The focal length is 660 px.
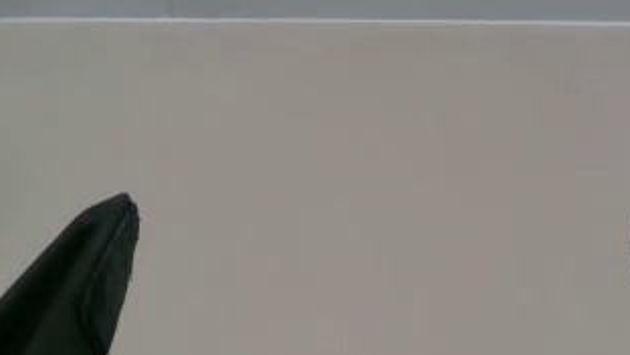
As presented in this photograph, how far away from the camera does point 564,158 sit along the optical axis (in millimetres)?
488

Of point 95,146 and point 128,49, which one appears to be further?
point 128,49

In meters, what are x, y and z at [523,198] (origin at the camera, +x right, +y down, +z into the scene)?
(0.144, 0.015, 0.452)

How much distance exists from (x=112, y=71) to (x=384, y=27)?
284 mm

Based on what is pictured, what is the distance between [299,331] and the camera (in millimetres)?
373

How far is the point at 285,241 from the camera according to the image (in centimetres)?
42.8

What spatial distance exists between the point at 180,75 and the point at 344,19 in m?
0.21

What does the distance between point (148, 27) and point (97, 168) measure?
298 millimetres

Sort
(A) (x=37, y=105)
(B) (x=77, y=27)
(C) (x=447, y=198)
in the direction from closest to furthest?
(C) (x=447, y=198) < (A) (x=37, y=105) < (B) (x=77, y=27)

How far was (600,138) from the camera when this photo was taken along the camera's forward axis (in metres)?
0.51

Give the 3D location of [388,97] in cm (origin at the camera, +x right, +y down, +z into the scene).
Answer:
(6.3, -6.7, 57.4)

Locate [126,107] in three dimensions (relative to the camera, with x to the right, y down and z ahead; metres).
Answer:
(-0.158, -0.057, 0.568)

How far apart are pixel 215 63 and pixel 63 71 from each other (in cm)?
13.8

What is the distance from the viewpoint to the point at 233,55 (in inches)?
25.91

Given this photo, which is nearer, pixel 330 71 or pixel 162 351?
pixel 162 351

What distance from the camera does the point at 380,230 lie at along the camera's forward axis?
16.98 inches

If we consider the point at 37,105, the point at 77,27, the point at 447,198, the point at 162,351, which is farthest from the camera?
the point at 77,27

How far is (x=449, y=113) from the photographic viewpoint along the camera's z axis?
0.55 m

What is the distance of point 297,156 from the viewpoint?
50.1 centimetres

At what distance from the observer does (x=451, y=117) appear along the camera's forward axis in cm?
54.3

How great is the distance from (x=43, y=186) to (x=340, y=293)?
23.5 cm

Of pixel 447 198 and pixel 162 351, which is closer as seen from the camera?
pixel 162 351

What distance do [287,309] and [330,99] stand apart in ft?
0.78
